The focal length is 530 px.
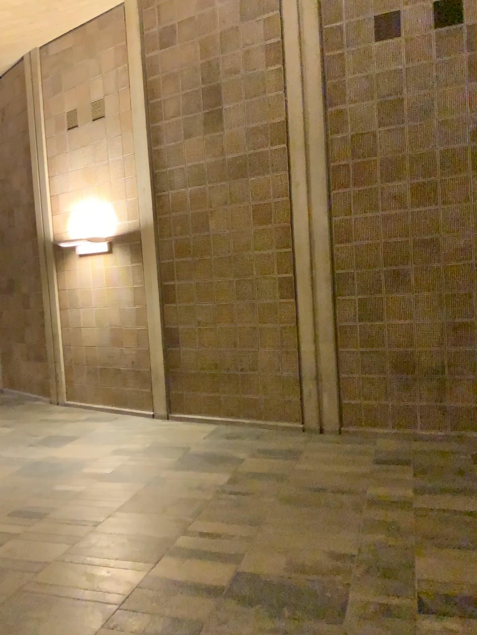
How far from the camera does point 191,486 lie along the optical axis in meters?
3.95

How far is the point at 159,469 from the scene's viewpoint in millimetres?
4344

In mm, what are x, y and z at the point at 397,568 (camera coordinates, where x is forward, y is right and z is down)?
(2701, 820, 1321)

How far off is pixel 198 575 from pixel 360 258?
322 cm

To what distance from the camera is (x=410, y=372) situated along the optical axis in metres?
4.86

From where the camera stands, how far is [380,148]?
15.9 feet

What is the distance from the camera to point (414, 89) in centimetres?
471

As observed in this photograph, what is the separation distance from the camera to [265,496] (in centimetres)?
370

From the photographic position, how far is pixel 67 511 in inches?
143

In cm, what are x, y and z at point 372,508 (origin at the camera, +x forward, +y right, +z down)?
(340, 87, 128)

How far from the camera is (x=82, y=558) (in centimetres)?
298

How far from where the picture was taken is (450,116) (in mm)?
4582

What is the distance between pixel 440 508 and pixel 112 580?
2029 mm

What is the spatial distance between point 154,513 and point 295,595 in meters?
1.30

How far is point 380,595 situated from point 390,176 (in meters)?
3.54

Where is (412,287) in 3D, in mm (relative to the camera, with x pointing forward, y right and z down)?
(4805, 1594, -208)

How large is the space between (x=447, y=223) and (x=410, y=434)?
1.94 meters
